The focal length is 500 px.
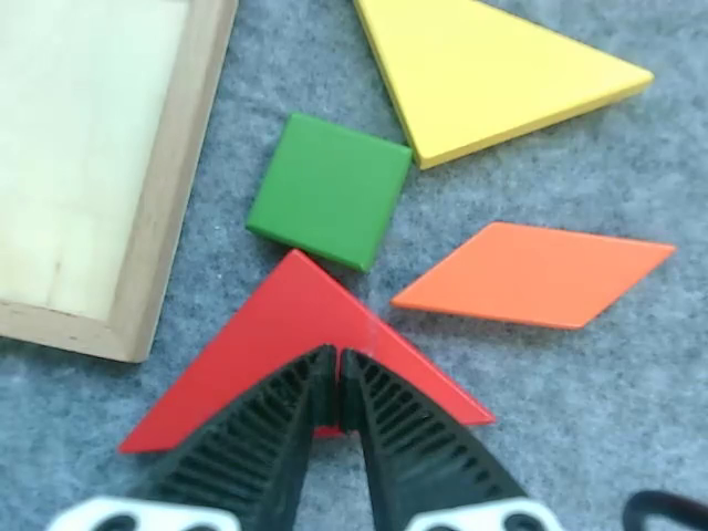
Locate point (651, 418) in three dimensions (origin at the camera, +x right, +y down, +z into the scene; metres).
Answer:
(0.075, 0.041, 0.133)

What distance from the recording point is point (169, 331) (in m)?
0.14

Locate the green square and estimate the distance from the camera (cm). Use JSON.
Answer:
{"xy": [330, 190], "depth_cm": 13.3}

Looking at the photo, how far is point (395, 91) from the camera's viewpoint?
0.454 feet

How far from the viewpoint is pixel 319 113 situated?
146 millimetres

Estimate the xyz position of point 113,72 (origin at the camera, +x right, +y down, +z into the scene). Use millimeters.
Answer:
(-74, -56, 146)

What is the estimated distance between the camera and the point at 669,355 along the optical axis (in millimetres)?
135

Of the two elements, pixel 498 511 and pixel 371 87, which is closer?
pixel 498 511

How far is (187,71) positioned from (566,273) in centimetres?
11.6

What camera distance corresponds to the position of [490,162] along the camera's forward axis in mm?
143

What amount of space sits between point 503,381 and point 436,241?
0.04m

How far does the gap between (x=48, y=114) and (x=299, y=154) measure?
0.08 metres

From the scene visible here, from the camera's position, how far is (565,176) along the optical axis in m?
0.14

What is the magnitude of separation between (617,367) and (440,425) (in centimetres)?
6.7

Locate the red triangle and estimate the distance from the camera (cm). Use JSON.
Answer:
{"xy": [248, 371], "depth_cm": 12.7}

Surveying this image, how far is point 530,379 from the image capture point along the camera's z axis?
135 mm

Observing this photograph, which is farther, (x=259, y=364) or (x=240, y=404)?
(x=259, y=364)

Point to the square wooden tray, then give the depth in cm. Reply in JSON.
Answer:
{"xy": [167, 220], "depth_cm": 13.2}

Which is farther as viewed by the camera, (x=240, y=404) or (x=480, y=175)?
(x=480, y=175)

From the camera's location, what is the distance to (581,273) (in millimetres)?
129
